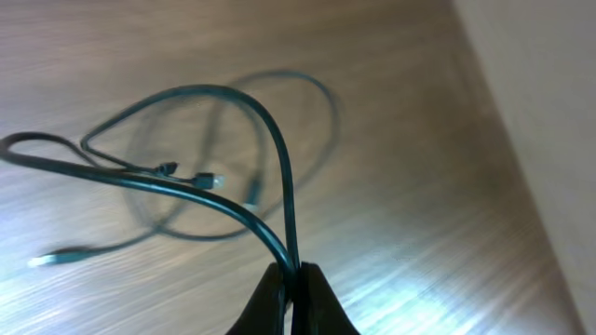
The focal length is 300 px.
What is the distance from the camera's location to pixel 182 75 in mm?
311

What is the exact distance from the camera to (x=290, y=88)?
345mm

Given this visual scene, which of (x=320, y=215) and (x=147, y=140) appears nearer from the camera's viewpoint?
(x=147, y=140)

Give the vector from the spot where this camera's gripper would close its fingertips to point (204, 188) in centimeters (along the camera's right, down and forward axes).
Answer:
(-9.2, -1.3, 21.1)

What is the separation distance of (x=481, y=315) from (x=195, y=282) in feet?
1.21

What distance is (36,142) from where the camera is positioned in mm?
267

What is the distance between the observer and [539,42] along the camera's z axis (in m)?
0.37

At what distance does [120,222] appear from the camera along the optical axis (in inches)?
11.05

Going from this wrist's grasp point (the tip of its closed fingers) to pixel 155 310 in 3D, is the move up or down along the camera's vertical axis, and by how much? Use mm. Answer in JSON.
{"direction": "down", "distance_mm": 101}

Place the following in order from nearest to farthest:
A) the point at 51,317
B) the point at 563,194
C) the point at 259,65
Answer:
the point at 51,317 < the point at 259,65 < the point at 563,194

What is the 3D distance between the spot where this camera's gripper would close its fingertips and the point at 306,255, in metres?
0.24

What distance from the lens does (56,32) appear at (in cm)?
28.1

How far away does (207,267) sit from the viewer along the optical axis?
300mm

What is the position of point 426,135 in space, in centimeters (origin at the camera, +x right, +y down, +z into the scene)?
(17.3, -4.1, 39.6)

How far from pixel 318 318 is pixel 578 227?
1.680ft

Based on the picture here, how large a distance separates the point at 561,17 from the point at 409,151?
223 millimetres

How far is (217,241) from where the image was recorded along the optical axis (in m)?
0.30

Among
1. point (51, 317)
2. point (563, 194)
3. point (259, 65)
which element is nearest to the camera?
point (51, 317)

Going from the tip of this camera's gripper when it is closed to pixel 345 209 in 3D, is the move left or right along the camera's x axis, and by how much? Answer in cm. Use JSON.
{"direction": "right", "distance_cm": 5.8}

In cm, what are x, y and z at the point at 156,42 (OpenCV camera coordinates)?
(-14.1, -12.7, 30.7)

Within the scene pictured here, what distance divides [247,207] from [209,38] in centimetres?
18.6

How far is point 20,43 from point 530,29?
0.56 m

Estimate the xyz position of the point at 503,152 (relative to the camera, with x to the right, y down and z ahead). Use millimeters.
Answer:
(302, -21, 435)

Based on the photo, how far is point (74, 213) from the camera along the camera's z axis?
0.887 ft

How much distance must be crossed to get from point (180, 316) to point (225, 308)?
0.04 metres

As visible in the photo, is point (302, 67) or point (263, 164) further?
point (302, 67)

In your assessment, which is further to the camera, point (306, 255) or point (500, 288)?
point (500, 288)
